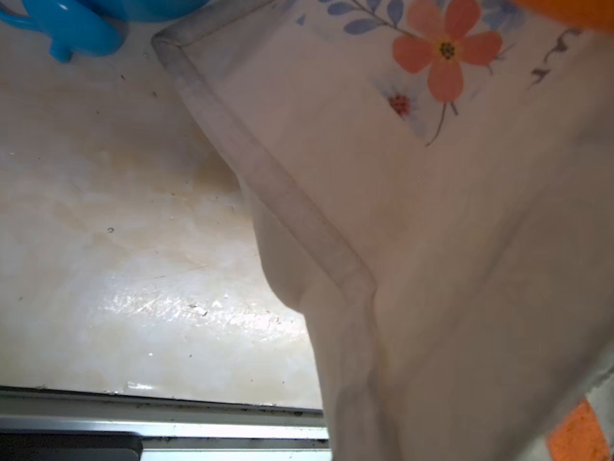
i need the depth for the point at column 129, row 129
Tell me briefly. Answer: Its depth is about 200 millimeters.
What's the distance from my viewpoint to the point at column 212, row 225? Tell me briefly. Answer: It's 218 millimeters away.
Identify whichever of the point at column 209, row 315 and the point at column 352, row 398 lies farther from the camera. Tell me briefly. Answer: The point at column 209, row 315 is the farther one.
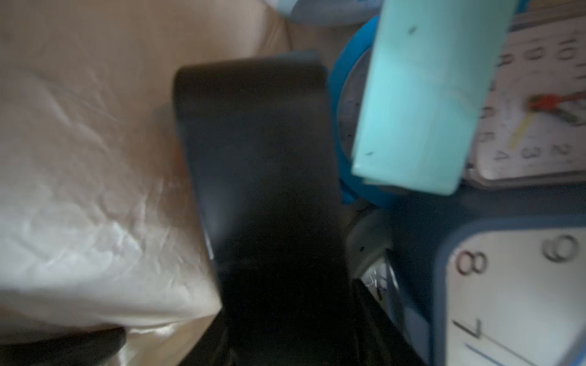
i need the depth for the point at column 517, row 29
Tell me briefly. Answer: Its depth is about 84 millimeters.
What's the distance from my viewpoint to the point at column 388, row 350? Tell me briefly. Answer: It's 60 millimeters away.
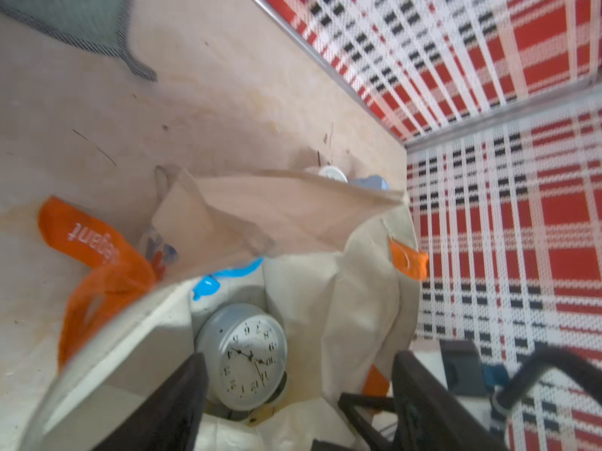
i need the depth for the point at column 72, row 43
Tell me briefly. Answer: Its depth is about 259 millimeters.
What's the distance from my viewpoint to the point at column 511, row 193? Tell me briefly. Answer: It's 648 millimeters away.
